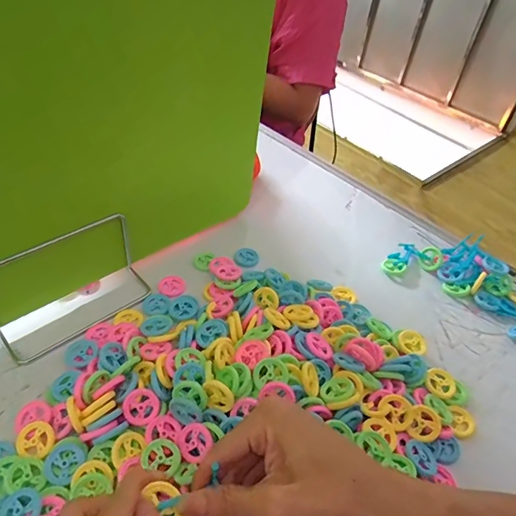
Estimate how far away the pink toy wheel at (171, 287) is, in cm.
48.2
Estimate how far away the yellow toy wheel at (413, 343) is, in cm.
43.7
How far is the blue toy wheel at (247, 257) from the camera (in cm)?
52.6
